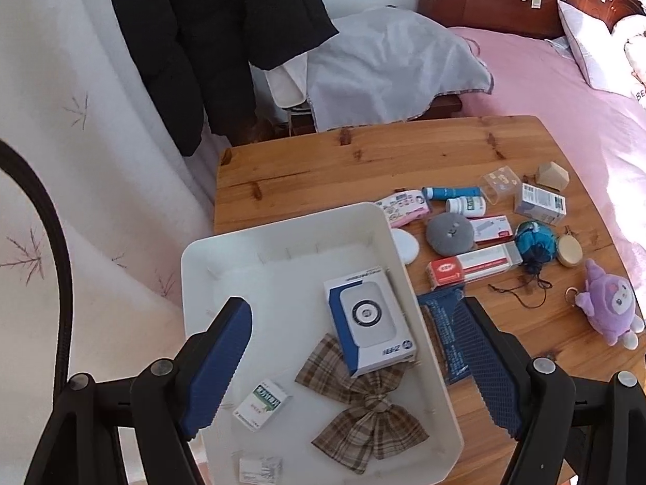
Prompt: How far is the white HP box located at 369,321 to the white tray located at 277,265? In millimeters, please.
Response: Approx. 154mm.

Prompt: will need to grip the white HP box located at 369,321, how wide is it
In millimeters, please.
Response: Approx. 78mm.

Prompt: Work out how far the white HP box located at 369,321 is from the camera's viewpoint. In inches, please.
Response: Approx. 13.7in.

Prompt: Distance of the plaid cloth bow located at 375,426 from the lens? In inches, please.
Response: Approx. 12.0in.

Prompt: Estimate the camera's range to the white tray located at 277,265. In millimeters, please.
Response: Approx. 428mm.

